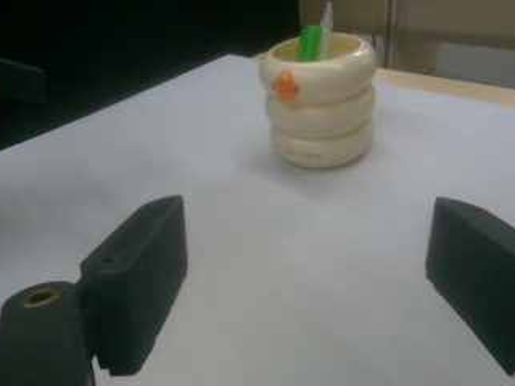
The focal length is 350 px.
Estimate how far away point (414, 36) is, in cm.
162.1
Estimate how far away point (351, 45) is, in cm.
31.9
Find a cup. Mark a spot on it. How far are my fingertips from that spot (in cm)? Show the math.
Where the fingertips would meet: at (302, 220), depth ≈ 11.2 cm
Cup: at (319, 105), depth ≈ 28.6 cm
Forward = object depth - fingertip depth = 28.6 - 11.2 = 17.4 cm
Right of the fingertips ≈ 2.8 cm
Down from the fingertips ≈ -8.1 cm
Total distance = √(forward² + right² + down²) = √(17.4² + 2.8² + (-8.1)²) = 19.4 cm
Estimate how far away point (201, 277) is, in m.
0.246
